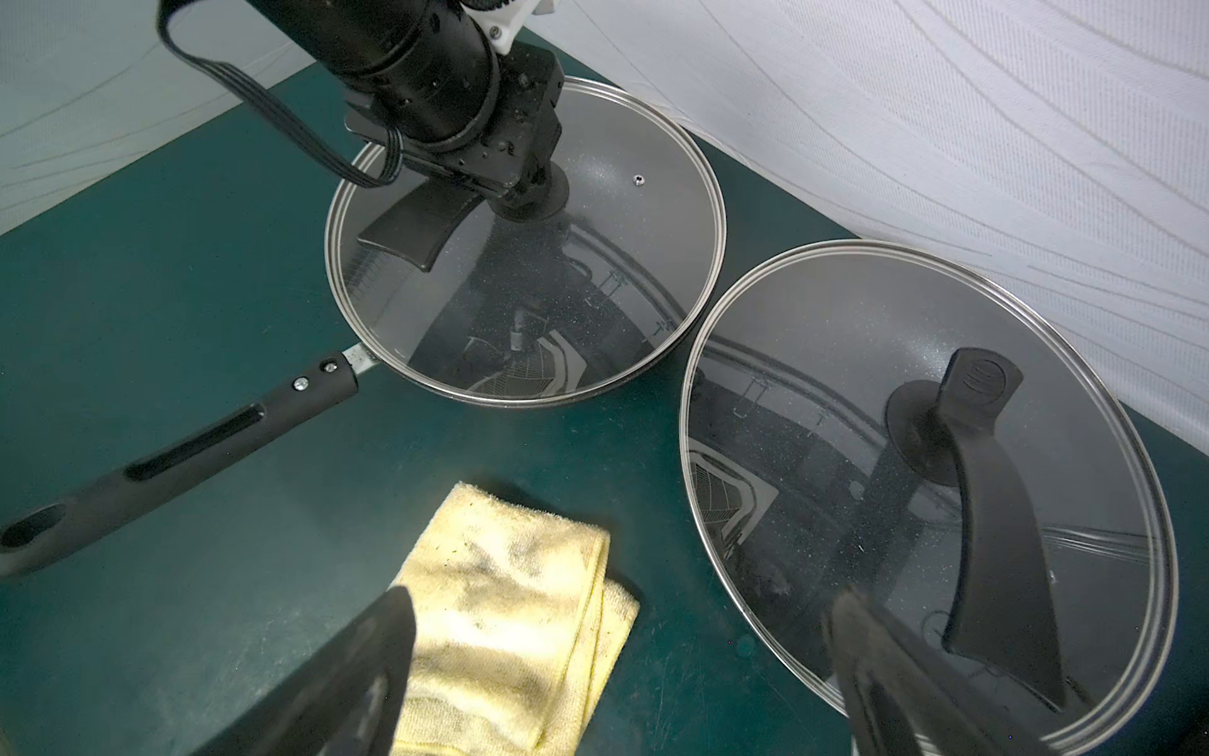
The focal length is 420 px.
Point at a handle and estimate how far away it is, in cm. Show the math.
Location: (418, 229)
Opposite edges: (392, 255), (446, 183)
Span in pixels = √((446 - 392)² + (255 - 183)²) = 90 px
Real span ≈ 5.0 cm
Distance from the camera = focal length · real span / span in pixels = 420 · 5.0 / 90 = 23.3 cm
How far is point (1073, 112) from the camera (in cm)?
31.2
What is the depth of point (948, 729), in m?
0.065
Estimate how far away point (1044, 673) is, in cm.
15.8
